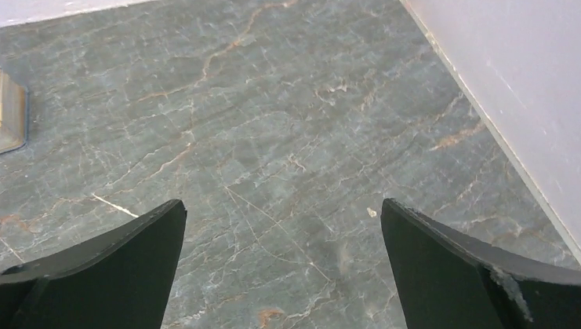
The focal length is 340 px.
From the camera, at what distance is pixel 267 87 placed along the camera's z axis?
384mm

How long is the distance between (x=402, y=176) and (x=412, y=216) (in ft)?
0.708

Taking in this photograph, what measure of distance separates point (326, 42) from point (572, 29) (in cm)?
23.8

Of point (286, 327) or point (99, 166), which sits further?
point (99, 166)

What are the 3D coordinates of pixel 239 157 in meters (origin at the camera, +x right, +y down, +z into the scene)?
(-0.051, -0.007, 0.337)

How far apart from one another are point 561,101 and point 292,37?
0.939ft

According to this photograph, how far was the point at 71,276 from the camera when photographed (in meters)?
0.070

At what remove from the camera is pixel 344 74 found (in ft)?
1.285

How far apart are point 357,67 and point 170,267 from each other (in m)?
0.332

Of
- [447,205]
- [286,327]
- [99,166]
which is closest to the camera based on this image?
[286,327]

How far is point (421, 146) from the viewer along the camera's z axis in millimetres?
340

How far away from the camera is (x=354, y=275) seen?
0.277 meters

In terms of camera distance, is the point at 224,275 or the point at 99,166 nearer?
the point at 224,275

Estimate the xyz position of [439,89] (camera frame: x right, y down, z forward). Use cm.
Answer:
(16.5, -8.3, 37.7)

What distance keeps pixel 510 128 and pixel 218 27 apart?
362 millimetres

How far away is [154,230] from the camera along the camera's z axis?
0.369ft

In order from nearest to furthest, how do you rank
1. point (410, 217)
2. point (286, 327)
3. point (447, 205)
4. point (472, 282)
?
1. point (472, 282)
2. point (410, 217)
3. point (286, 327)
4. point (447, 205)

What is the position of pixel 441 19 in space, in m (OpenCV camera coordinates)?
(0.189, -0.181, 0.424)

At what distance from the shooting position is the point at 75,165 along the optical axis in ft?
1.101

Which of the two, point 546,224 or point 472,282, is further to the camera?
point 546,224

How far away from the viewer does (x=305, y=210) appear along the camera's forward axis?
0.307 metres

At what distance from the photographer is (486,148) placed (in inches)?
13.28
